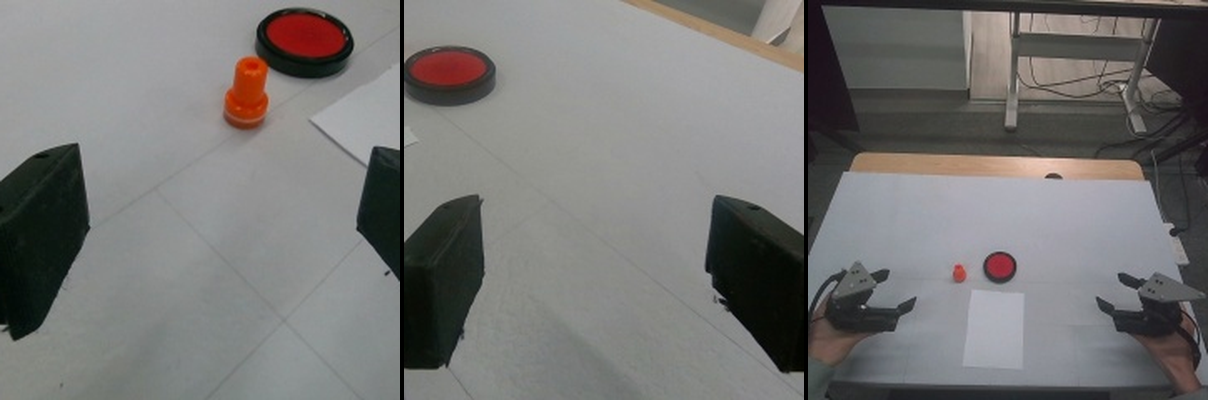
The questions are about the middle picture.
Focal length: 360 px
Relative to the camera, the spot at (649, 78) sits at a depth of 32 cm.
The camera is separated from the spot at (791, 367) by 7 cm.
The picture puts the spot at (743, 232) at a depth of 9 cm.
